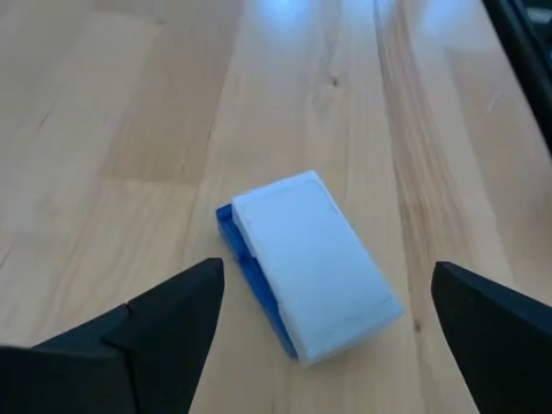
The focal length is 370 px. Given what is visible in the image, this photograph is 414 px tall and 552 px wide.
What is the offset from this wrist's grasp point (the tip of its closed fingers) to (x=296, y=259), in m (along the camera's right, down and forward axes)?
(-0.008, -0.003, 0.014)

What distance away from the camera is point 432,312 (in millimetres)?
148

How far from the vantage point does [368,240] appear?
0.166 m

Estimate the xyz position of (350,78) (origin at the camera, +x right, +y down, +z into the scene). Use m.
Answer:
(0.046, -0.080, 0.230)

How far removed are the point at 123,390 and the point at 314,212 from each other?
0.088m

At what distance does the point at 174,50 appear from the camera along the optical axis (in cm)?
23.4

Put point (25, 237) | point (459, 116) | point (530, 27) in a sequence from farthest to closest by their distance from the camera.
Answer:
point (530, 27)
point (459, 116)
point (25, 237)

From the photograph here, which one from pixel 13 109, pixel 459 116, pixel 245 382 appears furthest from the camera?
pixel 459 116

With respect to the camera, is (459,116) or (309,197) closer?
(309,197)

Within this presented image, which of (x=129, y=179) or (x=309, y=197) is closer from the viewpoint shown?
(x=309, y=197)

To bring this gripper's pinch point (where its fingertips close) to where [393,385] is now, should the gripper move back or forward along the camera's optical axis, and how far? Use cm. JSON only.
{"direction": "forward", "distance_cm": 2.3}

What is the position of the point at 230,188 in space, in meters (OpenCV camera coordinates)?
(-0.021, -0.009, 0.178)

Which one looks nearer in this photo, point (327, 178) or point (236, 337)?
point (236, 337)

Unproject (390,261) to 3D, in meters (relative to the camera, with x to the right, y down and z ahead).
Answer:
(0.050, 0.024, 0.161)

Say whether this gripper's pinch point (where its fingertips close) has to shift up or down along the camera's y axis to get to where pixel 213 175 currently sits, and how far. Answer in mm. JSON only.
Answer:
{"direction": "up", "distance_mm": 35}

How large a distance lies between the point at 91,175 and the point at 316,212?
0.110 m

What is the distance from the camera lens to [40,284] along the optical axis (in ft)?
0.479

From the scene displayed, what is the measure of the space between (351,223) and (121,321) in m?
0.121

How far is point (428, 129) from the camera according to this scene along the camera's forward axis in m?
0.210

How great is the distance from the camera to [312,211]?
0.436 feet

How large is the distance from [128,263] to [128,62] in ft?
0.435

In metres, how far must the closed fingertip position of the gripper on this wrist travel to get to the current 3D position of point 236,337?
0.051

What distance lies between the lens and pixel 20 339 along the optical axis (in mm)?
134

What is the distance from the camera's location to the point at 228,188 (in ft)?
0.582

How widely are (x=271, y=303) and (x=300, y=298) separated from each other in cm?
2.3

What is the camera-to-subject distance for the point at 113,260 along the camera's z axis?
0.503 feet

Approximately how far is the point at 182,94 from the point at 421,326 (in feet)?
0.557
